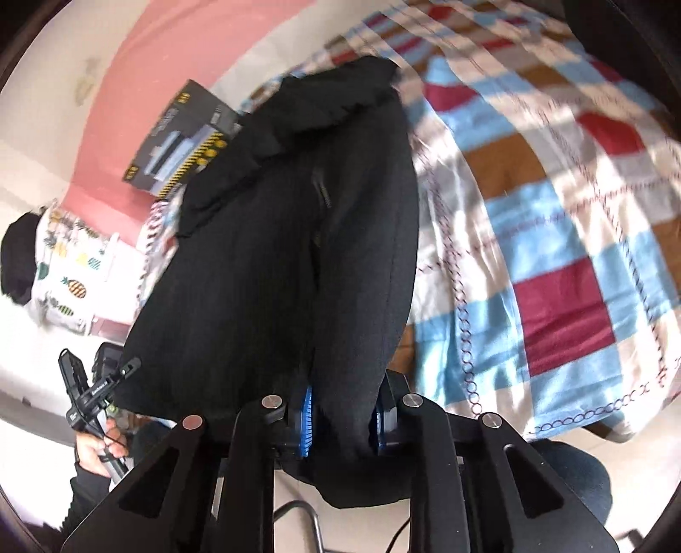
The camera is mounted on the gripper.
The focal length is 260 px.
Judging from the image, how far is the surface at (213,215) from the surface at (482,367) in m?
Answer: Around 0.474 m.
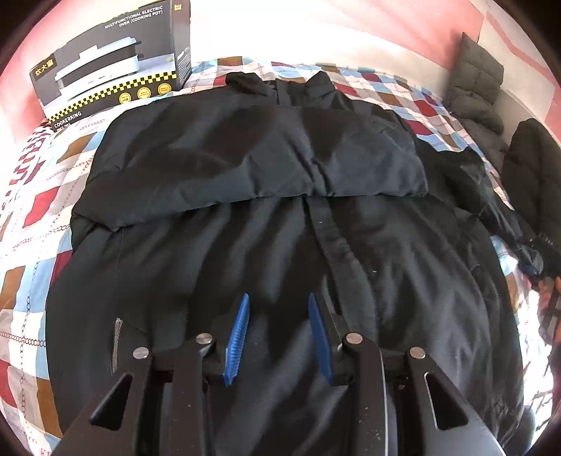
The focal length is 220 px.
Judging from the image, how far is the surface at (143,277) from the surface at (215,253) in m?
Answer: Around 0.057 m.
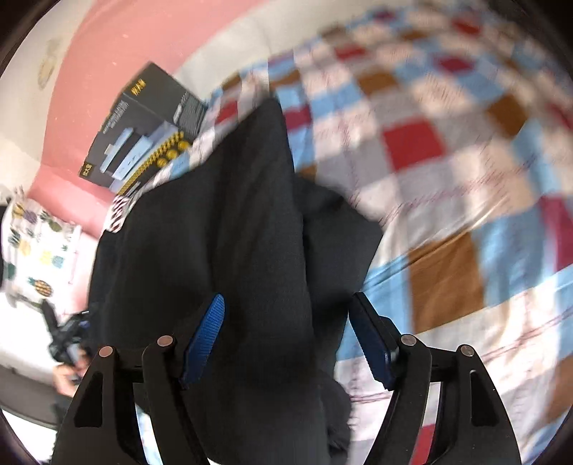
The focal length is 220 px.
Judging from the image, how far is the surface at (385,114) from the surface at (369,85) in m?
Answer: Around 0.086 m.
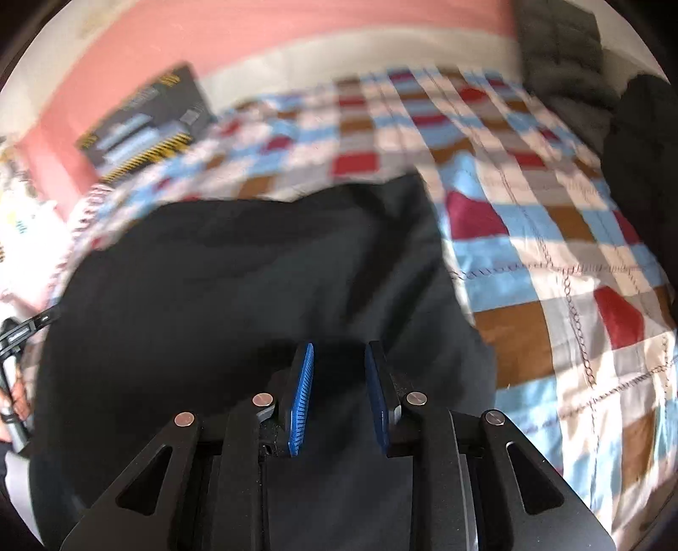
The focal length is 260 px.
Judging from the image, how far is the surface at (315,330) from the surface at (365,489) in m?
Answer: Around 0.088 m.
